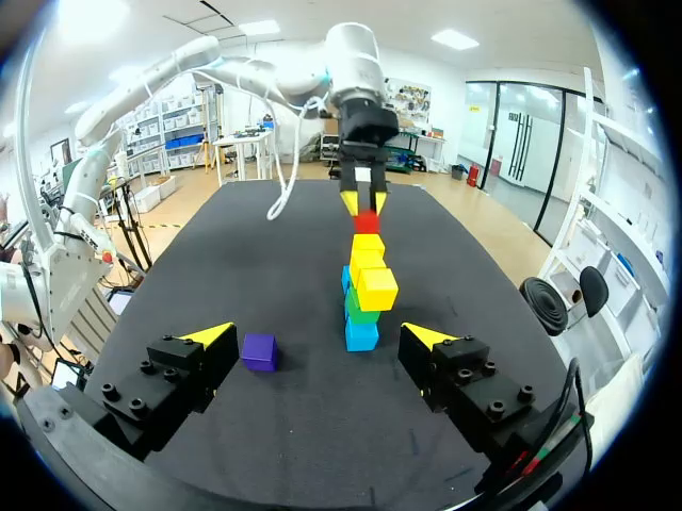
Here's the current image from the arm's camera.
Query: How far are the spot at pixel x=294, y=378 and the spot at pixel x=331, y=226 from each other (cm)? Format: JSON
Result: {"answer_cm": 31.9}
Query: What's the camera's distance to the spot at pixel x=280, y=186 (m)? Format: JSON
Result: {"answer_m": 0.639}
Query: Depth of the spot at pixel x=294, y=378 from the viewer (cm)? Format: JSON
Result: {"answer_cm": 20.0}
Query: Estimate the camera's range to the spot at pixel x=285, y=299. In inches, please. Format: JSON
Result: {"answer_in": 11.5}
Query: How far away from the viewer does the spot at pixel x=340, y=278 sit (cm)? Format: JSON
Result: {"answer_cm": 33.3}
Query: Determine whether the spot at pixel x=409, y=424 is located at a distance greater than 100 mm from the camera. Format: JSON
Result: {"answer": true}
